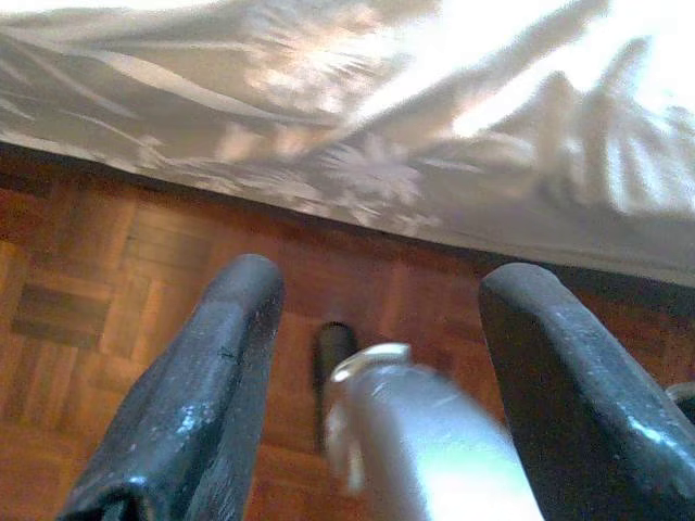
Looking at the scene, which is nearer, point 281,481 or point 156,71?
point 156,71

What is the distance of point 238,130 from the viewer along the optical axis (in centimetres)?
30.8

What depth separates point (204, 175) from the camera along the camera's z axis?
404mm

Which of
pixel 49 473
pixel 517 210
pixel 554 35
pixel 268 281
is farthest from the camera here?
pixel 49 473

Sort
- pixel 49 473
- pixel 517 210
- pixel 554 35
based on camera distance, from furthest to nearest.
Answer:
pixel 49 473 → pixel 517 210 → pixel 554 35

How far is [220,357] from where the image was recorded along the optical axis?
0.208 feet

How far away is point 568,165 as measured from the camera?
285 millimetres

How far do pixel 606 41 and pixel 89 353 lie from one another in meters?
0.745

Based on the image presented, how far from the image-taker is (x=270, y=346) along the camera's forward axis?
0.301 feet

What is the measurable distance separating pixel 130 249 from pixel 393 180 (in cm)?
51.5

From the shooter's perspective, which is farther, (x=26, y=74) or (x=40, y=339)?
(x=40, y=339)

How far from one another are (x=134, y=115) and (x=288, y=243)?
0.398 meters

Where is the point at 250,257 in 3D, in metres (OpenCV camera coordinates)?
(-0.022, 0.000, 0.101)

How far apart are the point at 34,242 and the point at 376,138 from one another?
646mm

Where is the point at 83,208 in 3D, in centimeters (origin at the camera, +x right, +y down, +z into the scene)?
(-41.2, -7.9, 69.2)

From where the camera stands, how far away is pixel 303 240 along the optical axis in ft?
2.284

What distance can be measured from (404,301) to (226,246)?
0.293 meters

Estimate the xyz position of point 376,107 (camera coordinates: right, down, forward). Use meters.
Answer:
(0.021, -0.097, 0.282)

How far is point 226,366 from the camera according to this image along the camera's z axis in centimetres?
6.3

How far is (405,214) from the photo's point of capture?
0.400 m

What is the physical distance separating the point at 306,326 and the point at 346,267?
0.367 ft

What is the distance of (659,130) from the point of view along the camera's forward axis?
0.272 metres
